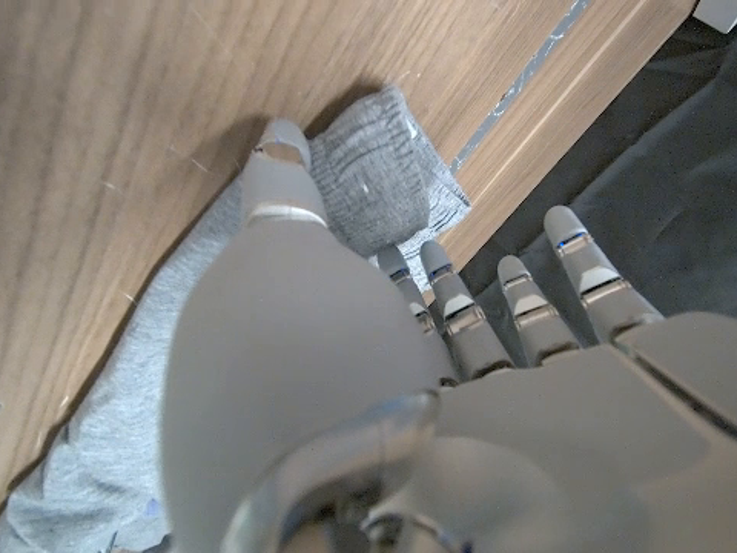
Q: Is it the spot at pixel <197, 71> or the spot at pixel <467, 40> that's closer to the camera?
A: The spot at pixel <197, 71>.
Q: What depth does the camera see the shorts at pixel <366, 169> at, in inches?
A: About 5.3 in.
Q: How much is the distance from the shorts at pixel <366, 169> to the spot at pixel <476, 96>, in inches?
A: About 5.0 in.
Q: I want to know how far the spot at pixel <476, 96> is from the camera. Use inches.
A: About 8.5 in.
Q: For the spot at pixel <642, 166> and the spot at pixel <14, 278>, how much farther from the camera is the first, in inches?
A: About 11.0 in.
